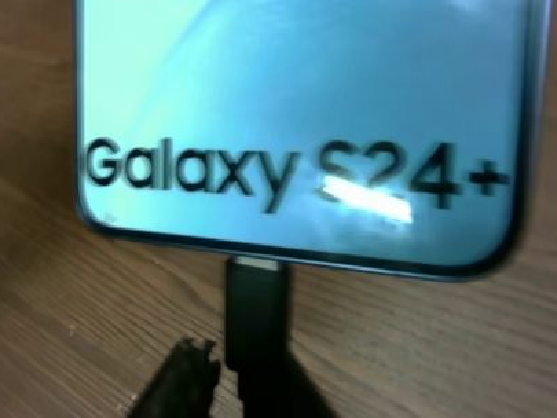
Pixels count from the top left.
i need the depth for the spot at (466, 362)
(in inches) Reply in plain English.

From the viewpoint of this photo, the spot at (466, 362) is 10.6 in away.

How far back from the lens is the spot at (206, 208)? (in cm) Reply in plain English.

The z-distance from the camera to the spot at (206, 208) is 7.5 cm.

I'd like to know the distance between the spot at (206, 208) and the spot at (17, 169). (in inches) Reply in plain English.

Measured in 3D, the distance from the spot at (206, 208) to the spot at (17, 169) is 13.9 in.

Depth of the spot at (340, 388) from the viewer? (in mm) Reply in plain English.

Measured from the camera, the spot at (340, 388) is 269 mm away.

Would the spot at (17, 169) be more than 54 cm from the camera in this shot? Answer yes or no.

No

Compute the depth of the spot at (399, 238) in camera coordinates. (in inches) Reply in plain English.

Along the camera's viewing axis, the spot at (399, 238) is 2.6 in out.

